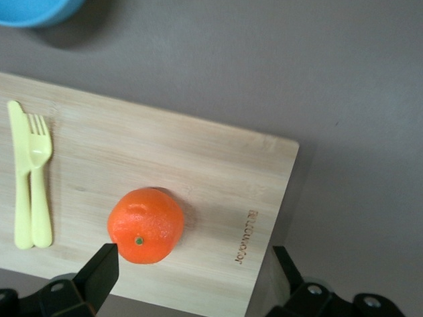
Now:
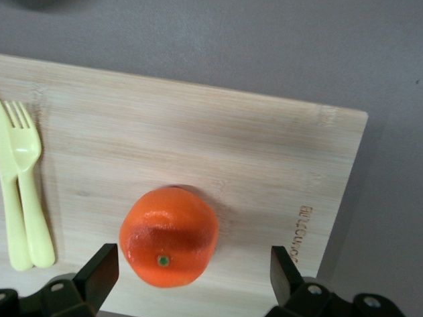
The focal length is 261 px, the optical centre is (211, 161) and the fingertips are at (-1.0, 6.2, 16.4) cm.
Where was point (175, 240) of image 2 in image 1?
[149, 227]
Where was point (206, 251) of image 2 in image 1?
[172, 237]
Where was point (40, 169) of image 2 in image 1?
[49, 167]
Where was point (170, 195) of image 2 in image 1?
[149, 194]
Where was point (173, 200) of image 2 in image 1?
[150, 198]
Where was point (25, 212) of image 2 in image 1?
[33, 201]
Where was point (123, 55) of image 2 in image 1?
[122, 86]
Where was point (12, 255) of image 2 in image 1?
[17, 235]
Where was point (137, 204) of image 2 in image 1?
[122, 199]
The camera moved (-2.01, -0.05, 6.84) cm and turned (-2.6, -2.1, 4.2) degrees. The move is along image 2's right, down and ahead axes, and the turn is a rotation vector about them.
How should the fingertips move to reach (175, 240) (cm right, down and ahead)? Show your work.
Match in image 1: (149, 227)
Lens distortion: small
Without the rotation = (149, 227) rotated by (2.6, 2.1, -4.2) degrees = (164, 218)
Parallax in y = 218 - 240 = -22 px
Pixels from centre = 218 - 161 = 57 px
Depth = (focal length × move down - pixels from centre × move ahead) / parallax = (261 × (-0.05) - 57 × 6.84) / (-22) = (-13.05 - 389.88) / (-22) = -402.93 / (-22) = 18.3 cm
Right of the camera = (x - centre x) × depth / focal length = (175 - 211) × 18.3 / 261 = -2.5 cm
Down from the camera = (y - centre y) × depth / focal length = (240 - 161) × 18.3 / 261 = 5.5 cm
Offset = (right, down, depth) - fingertips = (-2.5, 5.5, 18.3) - (-1.0, 6.2, 16.4) = (-1.5, -0.7, 1.9) cm
Between the fingers? no
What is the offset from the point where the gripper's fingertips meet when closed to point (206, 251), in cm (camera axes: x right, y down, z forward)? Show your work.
Match in image 1: (172, 237)
Lens distortion: small
Without the rotation = (172, 237) rotated by (2.6, 2.1, -4.2) degrees = (187, 226)
Parallax in y = 226 - 251 = -25 px
Pixels from centre = 226 - 161 = 65 px
Depth = (focal length × move down - pixels from centre × move ahead) / parallax = (261 × (-0.05) - 65 × 6.84) / (-25) = (-13.05 - 444.6) / (-25) = -457.65 / (-25) = 18.3 cm
Right of the camera = (x - centre x) × depth / focal length = (206 - 211) × 18.3 / 261 = -0.4 cm
Down from the camera = (y - centre y) × depth / focal length = (251 - 161) × 18.3 / 261 = 6.3 cm
Offset = (right, down, depth) - fingertips = (-0.4, 6.3, 18.3) - (-1.0, 6.2, 16.4) = (0.6, 0.1, 1.9) cm
Between the fingers? no
